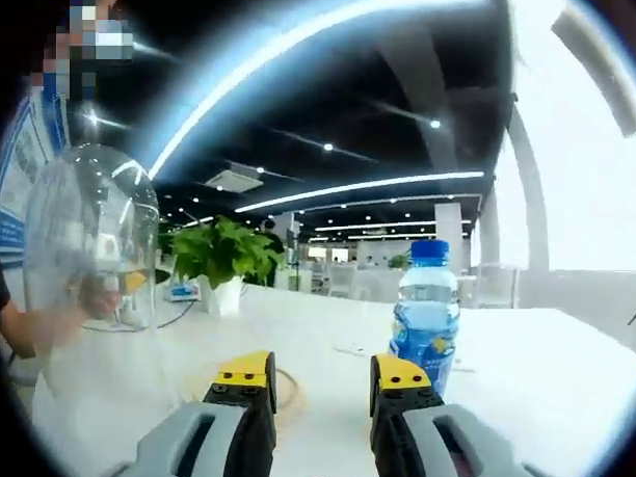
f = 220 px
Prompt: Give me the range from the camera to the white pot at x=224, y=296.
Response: ~0.643m

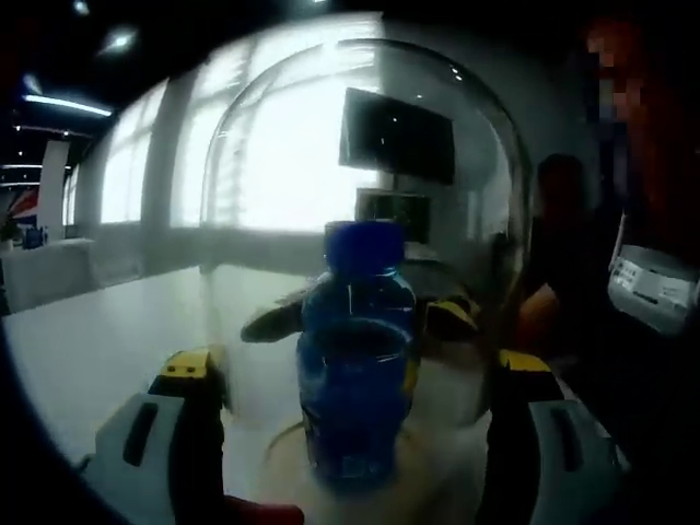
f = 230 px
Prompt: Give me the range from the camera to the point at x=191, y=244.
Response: ~1.529m

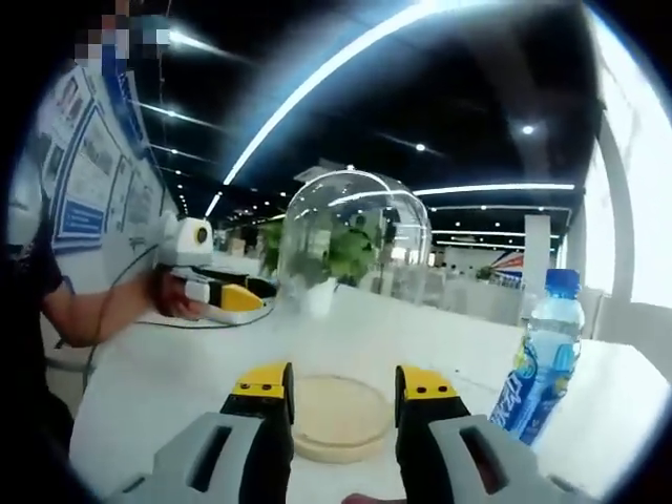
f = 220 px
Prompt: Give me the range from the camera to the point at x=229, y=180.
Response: ~4.444m

